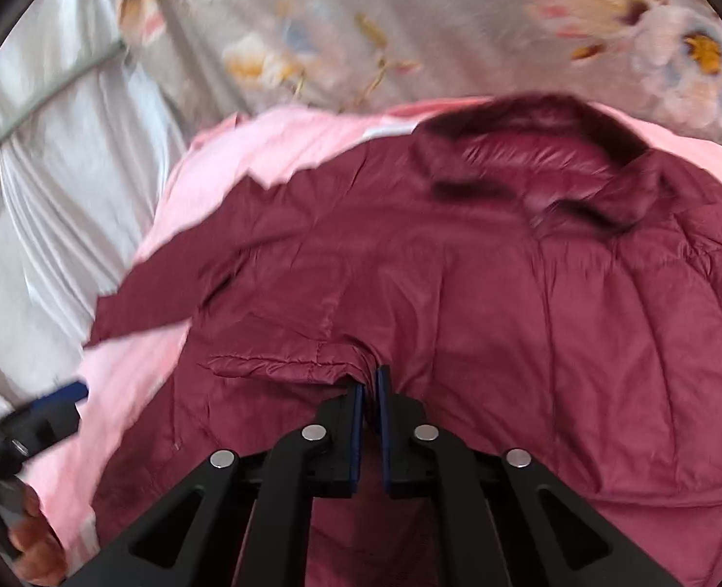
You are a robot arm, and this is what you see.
the point at (x=469, y=143)-to-point at (x=195, y=242) depth gap: 8.9 cm
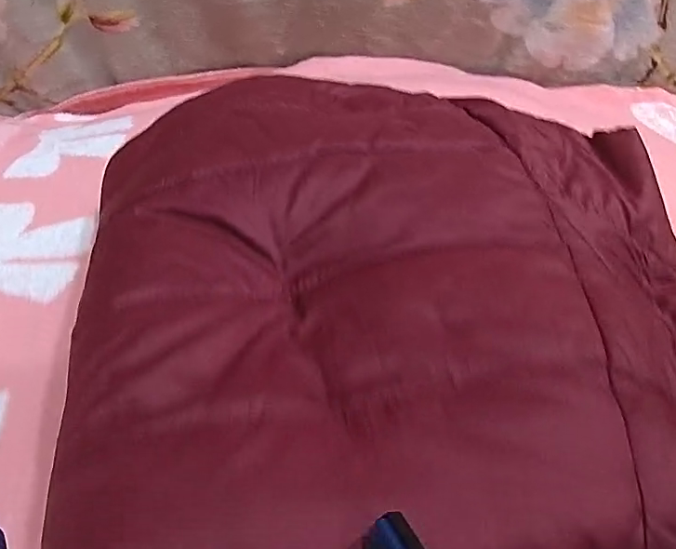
the point at (x=626, y=474)-to-point at (x=209, y=242) depth gap: 6.5 cm
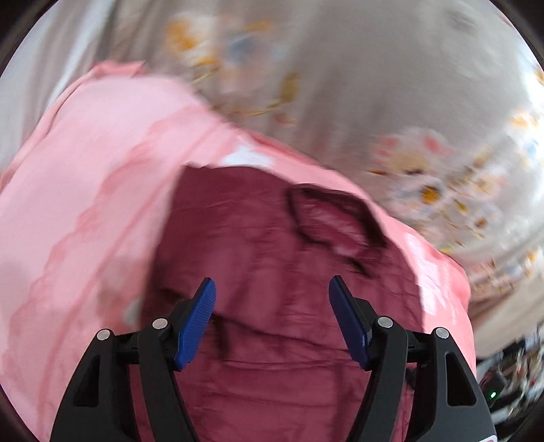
the point at (x=187, y=178)-to-point at (x=237, y=169) depth gap: 6.4 cm
